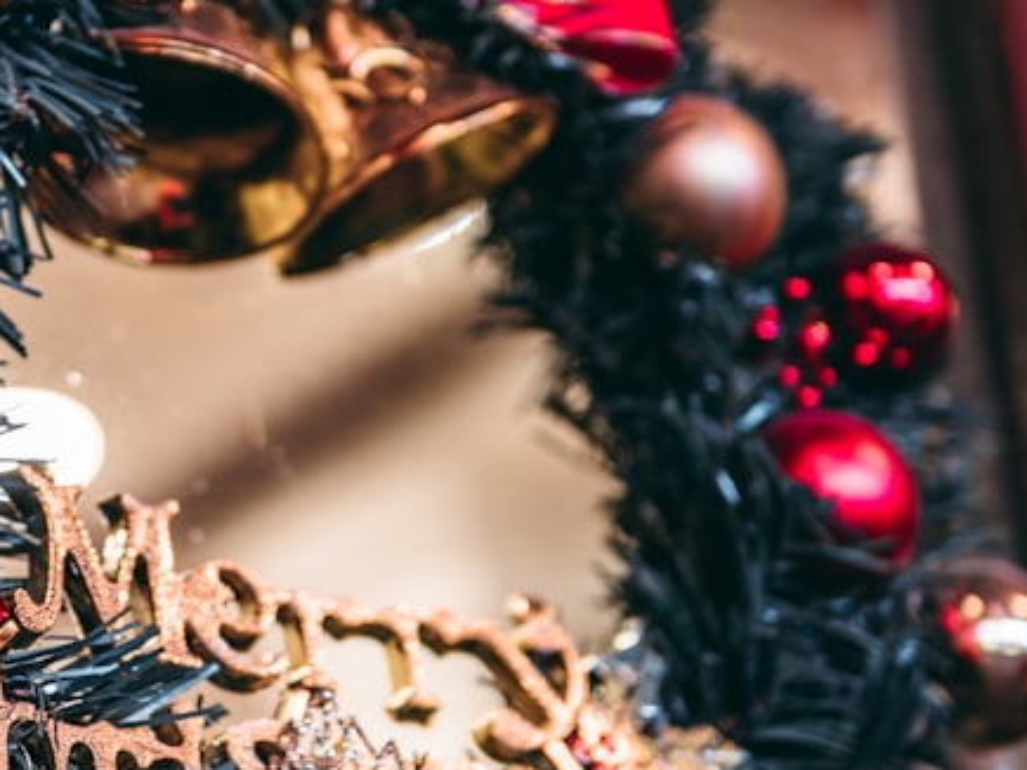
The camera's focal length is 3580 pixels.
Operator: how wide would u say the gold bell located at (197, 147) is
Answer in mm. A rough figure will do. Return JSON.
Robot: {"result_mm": 60}
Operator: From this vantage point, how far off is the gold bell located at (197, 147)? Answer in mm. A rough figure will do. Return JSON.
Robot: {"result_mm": 822}
